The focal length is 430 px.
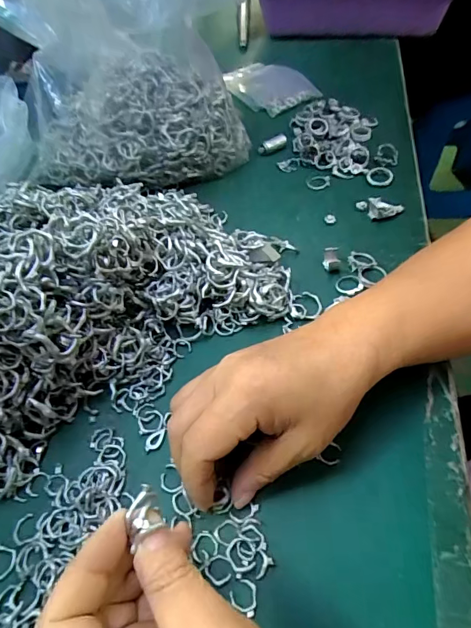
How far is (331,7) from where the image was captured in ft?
1.841

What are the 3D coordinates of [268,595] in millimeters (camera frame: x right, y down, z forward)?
(17, 145, 220)

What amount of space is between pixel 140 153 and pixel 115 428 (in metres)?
0.258

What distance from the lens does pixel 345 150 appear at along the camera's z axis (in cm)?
43.6

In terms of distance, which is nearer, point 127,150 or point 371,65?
point 127,150

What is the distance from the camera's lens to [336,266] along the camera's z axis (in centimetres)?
34.7

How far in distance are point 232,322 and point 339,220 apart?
15.0 centimetres

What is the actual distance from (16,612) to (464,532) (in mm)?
239

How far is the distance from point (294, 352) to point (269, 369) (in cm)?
2.1

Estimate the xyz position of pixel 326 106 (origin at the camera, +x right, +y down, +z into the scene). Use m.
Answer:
(0.107, -0.245, 0.504)

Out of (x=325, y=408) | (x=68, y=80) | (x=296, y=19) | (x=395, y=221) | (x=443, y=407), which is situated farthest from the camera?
(x=296, y=19)

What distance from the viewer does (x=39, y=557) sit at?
0.237m

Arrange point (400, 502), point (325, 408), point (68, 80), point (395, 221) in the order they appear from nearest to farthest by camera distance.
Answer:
point (325, 408) < point (400, 502) < point (395, 221) < point (68, 80)

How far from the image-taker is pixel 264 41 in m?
0.639

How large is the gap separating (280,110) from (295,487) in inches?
17.20

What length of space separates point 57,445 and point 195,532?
0.109 meters

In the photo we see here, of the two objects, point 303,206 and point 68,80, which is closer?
point 303,206

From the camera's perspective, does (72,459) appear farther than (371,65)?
No

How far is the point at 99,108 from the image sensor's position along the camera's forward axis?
0.395 metres

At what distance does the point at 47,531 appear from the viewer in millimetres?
245

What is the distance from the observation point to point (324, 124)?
0.477m

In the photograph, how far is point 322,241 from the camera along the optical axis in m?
0.380

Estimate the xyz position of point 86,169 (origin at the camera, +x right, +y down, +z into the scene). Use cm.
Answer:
(-14.7, -14.2, 42.0)
